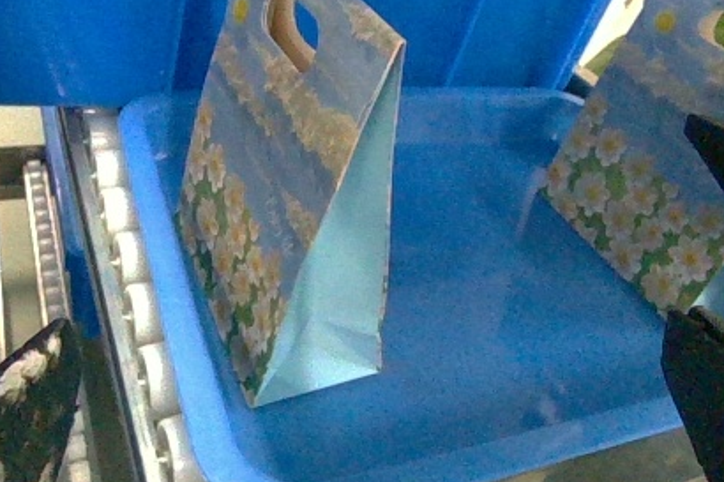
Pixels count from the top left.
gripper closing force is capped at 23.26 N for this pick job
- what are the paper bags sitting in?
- they're in a shallow blue plastic tray.
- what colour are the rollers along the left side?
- white
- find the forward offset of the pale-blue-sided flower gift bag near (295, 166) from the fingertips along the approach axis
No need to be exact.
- ~14 centimetres
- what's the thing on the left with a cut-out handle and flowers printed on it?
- a paper gift bag
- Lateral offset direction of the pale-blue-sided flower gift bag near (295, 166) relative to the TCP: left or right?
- left
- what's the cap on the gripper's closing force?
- the closing force is capped at 23.26 N.
